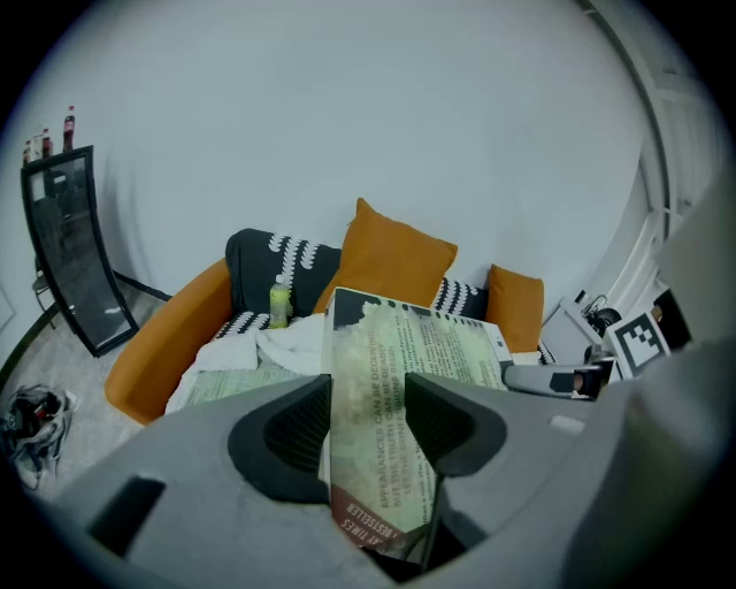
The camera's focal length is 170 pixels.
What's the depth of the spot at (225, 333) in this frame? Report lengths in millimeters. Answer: I'd say 497 millimeters.
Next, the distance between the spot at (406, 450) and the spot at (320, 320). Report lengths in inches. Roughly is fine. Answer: Approximately 17 inches.
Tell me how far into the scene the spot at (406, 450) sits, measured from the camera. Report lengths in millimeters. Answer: It's about 82 millimeters away.
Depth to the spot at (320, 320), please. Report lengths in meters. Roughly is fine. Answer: The camera is 0.48 meters from the spot at (320, 320).
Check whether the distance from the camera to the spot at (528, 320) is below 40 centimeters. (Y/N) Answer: N
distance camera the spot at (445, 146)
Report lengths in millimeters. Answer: Approximately 448 millimeters.
